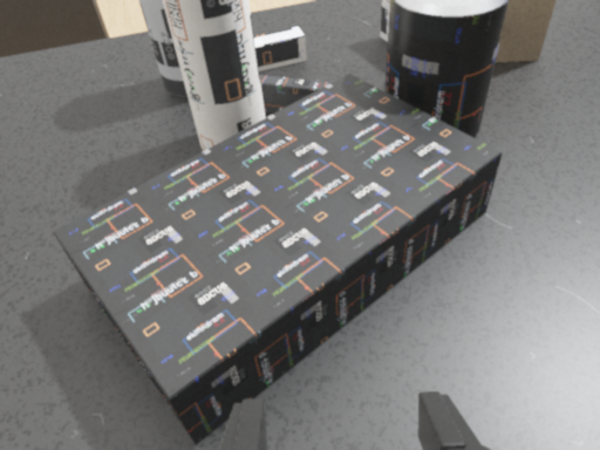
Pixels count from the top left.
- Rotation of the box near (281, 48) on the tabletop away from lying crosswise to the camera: 18°
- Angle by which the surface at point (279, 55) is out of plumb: 0°
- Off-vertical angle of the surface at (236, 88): 0°
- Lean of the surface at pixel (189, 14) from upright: 0°
